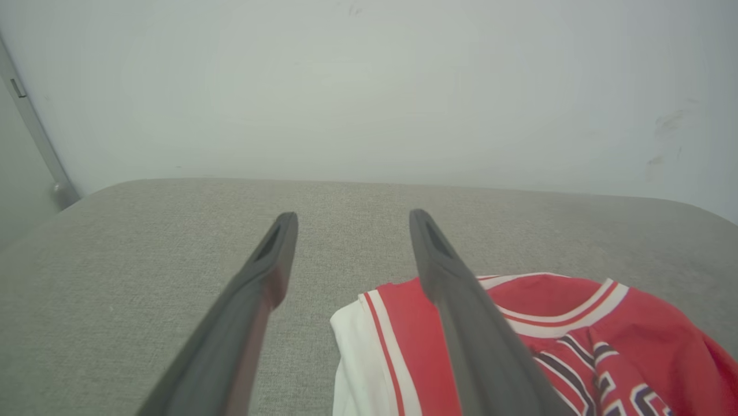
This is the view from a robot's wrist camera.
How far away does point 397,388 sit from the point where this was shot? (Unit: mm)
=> It's about 187 mm away.
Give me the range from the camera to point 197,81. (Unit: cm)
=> Estimated at 52.4 cm.
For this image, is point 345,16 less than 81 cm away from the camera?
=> yep
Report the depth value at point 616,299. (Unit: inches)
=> Its depth is about 8.4 in.
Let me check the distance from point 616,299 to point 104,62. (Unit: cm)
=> The distance is about 82.1 cm.
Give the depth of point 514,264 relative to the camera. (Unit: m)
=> 0.308 m.
